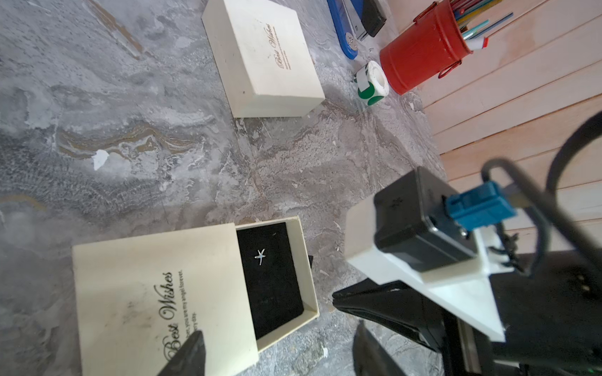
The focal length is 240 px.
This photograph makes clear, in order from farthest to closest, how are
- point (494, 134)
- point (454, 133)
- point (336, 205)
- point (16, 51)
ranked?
point (454, 133)
point (494, 134)
point (336, 205)
point (16, 51)

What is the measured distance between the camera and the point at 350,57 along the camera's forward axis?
0.384m

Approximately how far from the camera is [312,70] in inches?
9.65

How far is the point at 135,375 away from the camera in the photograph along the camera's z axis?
9.2cm

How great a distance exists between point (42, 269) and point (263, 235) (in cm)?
12.2

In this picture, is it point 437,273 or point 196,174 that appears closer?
point 437,273

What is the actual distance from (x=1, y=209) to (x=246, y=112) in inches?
6.32

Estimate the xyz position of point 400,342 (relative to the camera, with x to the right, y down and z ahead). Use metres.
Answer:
(0.117, 0.173, 0.286)

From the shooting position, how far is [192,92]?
188mm

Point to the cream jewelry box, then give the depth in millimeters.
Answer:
(152, 308), 103 millimeters

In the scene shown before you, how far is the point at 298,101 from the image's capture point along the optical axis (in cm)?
23.0

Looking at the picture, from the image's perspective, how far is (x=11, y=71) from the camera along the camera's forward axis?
0.118 meters

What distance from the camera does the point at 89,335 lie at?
86mm

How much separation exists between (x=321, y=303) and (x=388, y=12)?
60.5 centimetres

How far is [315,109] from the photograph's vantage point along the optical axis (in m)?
0.293

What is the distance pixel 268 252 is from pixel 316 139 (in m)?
0.148

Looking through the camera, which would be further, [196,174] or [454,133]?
[454,133]

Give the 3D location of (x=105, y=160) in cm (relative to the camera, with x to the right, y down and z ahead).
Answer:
(-11.9, -1.6, 13.6)
